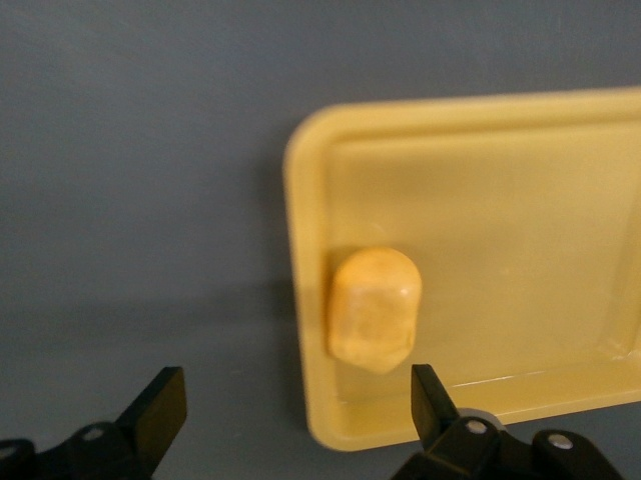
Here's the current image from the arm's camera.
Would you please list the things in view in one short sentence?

There is a yellow tray holding a rounded yellow-orange object, on a grey surface, with two black gripper fingers at the bottom edge.

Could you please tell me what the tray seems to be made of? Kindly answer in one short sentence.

The tray seems to be made of plastic.

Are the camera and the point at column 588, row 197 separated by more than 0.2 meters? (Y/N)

Y.

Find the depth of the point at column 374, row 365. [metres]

0.260 meters.

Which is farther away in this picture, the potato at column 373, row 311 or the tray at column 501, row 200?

The tray.

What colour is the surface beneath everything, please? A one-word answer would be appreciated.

Grey

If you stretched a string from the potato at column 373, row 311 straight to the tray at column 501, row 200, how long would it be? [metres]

0.128 meters.

